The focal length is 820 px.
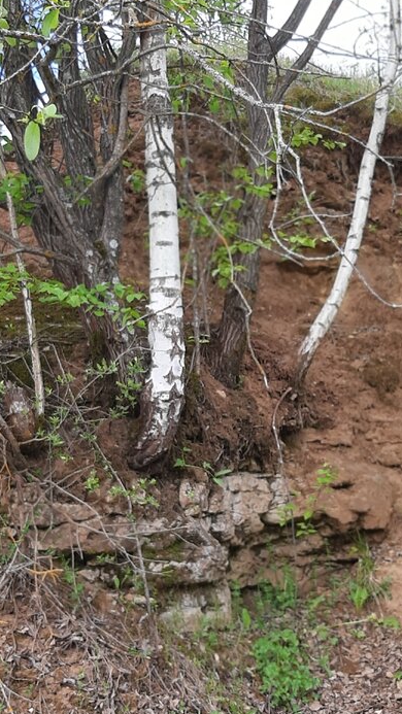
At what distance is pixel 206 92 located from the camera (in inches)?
235

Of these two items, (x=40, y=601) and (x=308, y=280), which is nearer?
(x=40, y=601)

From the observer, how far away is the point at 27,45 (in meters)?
5.02

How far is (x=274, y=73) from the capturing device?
23.0ft

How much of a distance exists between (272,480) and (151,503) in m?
1.34

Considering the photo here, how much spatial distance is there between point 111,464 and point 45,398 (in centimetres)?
62

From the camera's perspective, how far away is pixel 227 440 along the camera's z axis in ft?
19.4

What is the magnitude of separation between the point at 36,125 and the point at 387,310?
5.05 m

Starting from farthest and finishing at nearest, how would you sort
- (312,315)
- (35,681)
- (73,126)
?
(312,315), (73,126), (35,681)

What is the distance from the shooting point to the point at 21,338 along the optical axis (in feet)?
19.1

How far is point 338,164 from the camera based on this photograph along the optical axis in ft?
26.5

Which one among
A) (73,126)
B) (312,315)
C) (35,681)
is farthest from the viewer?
(312,315)

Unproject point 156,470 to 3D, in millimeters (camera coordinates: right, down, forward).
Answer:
(-300, 763, 5510)

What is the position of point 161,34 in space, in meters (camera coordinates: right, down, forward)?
(-0.24, -1.99, 5.05)

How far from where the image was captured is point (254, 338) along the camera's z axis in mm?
6871

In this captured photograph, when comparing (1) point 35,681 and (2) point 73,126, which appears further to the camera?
(2) point 73,126

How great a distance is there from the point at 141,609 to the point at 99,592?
291 mm

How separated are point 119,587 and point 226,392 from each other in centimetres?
173

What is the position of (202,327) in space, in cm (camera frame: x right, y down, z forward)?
(1, -23, 638)

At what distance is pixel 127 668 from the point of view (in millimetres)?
4788

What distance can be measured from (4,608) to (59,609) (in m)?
0.32

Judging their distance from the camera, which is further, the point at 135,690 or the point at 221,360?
the point at 221,360

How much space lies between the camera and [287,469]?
251 inches
